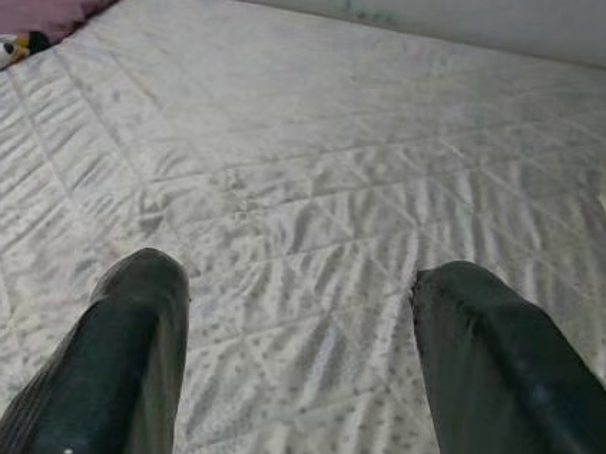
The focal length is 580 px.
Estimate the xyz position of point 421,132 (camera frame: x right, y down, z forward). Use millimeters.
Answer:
(182, -144, 922)

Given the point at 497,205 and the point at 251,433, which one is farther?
the point at 497,205

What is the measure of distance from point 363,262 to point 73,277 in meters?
0.312

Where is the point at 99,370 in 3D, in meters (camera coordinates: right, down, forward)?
(-0.022, 0.016, 0.061)

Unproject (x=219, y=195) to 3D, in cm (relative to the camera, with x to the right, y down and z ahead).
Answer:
(-10.5, -3.9, 72.6)

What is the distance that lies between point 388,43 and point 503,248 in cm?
65.5

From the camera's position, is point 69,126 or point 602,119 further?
point 602,119

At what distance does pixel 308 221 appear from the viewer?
705 mm

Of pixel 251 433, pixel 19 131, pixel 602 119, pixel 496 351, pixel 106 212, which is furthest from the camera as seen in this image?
pixel 602 119

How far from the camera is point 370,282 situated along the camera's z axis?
24.83 inches

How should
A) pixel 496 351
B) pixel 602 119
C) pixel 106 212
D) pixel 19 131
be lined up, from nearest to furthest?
pixel 496 351 → pixel 106 212 → pixel 19 131 → pixel 602 119

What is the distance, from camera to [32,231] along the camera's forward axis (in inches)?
24.82

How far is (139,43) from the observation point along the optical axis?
1.094m

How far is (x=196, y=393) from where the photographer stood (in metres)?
0.488

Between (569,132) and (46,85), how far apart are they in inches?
33.33

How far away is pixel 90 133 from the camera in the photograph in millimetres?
813

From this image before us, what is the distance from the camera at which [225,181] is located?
2.475 feet

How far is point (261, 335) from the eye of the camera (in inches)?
21.65

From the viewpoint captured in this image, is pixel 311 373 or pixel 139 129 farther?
pixel 139 129

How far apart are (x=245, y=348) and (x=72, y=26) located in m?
0.852

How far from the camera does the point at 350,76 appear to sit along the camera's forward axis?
3.510 ft

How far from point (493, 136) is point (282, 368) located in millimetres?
587

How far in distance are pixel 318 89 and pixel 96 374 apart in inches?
38.73
